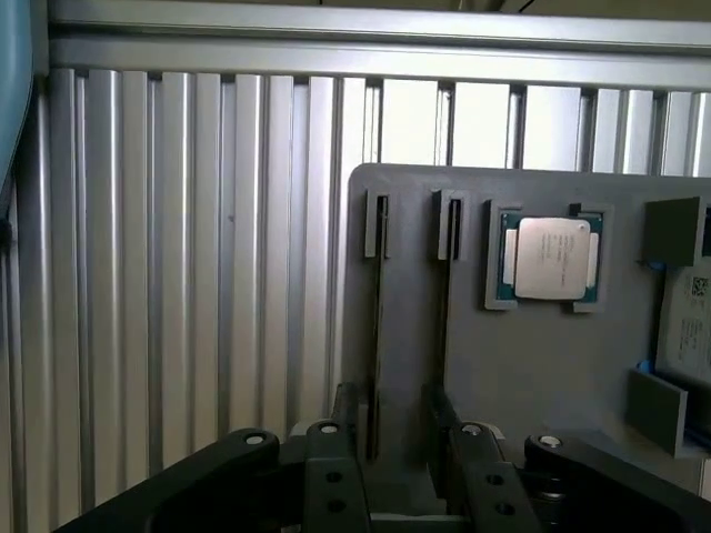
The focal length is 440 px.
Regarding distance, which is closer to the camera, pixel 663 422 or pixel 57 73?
pixel 663 422

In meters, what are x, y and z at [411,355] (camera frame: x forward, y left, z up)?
(0.242, -0.031, -0.047)

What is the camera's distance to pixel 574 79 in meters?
0.239

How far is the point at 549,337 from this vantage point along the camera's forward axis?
0.792 ft

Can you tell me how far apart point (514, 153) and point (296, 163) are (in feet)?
0.402

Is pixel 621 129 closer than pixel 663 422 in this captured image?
No

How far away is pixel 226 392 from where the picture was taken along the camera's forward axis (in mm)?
250

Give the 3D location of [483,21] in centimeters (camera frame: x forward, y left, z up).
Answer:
(23.5, -7.0, 13.6)

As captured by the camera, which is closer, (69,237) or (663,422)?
(663,422)

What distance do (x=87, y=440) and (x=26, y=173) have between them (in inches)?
6.16

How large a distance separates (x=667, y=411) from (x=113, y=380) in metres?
0.295

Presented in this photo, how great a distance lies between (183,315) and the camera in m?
0.247

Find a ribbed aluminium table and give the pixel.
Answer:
[168,278]

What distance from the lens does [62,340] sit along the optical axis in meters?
0.248

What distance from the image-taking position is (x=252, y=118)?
24.0 cm

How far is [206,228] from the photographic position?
0.801 ft

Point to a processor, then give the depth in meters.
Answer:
(548, 257), 0.225 meters

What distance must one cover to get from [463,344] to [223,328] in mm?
135

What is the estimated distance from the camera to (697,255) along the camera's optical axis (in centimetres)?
20.1

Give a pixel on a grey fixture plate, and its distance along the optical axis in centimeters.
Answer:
[533, 366], 24.2 centimeters
